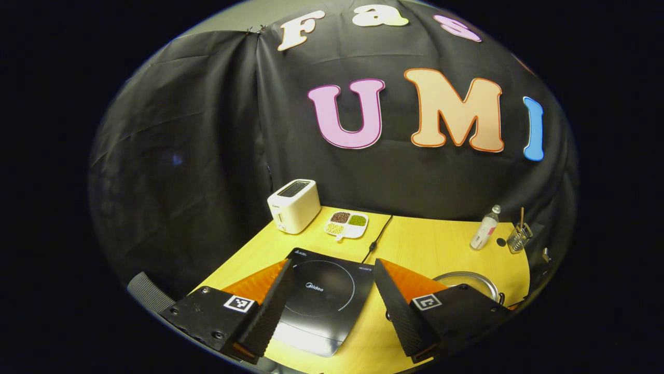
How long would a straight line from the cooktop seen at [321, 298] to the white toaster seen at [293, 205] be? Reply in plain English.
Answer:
Straight line: 35.5 cm.
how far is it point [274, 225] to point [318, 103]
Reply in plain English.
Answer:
It's about 61.4 cm.
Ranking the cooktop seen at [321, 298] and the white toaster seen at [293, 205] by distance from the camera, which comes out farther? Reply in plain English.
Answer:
The white toaster is farther.
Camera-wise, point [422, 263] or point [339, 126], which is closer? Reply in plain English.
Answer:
Point [422, 263] sits closer.
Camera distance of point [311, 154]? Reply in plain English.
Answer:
Roughly 69.2 cm.
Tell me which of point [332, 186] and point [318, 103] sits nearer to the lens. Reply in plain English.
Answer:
Closer: point [318, 103]
